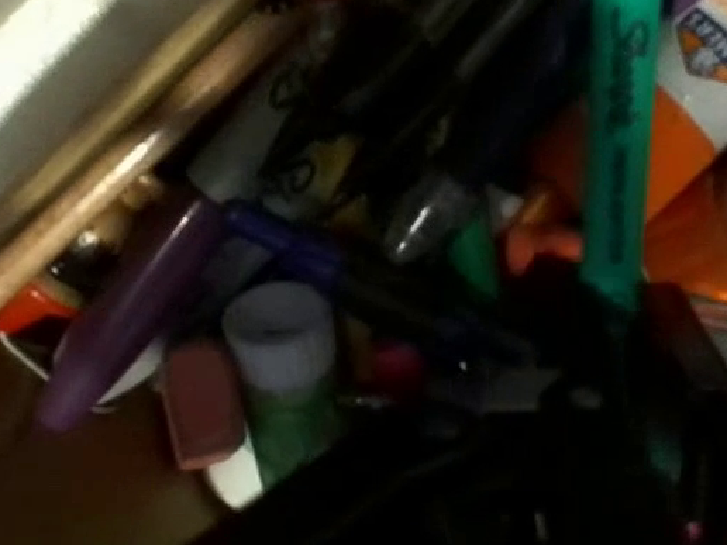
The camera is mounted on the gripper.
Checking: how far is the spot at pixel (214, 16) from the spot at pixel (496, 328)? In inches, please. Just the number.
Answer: 2.9
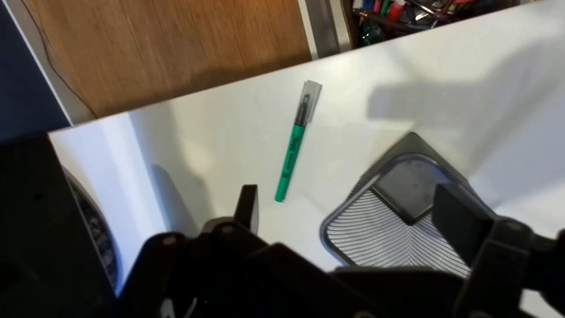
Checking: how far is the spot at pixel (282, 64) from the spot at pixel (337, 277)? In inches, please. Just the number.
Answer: 40.6
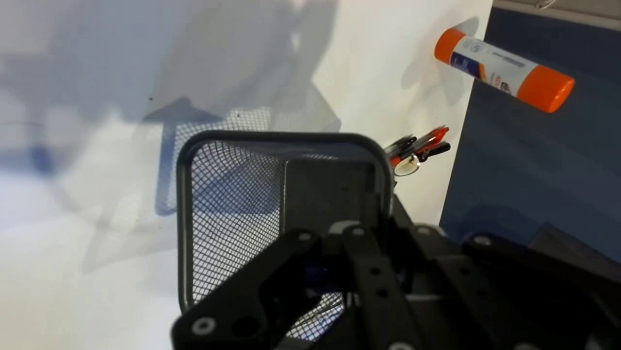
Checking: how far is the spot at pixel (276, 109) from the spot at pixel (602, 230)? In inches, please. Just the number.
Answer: 36.6
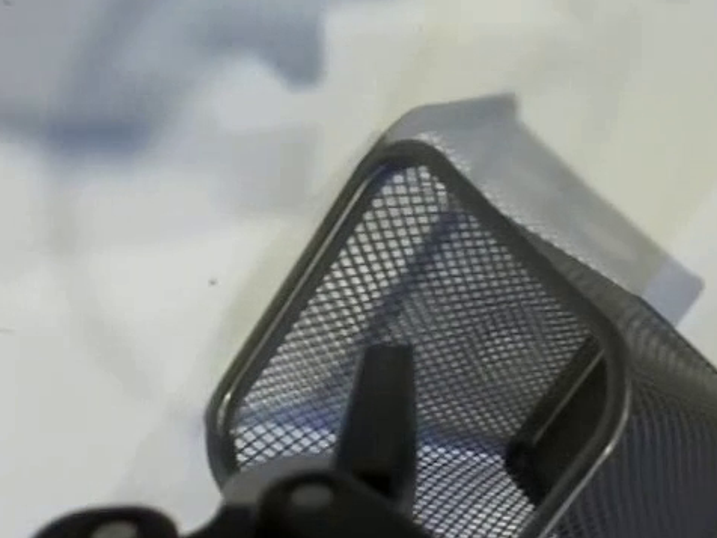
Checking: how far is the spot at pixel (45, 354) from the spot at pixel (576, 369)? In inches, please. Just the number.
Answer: 5.8
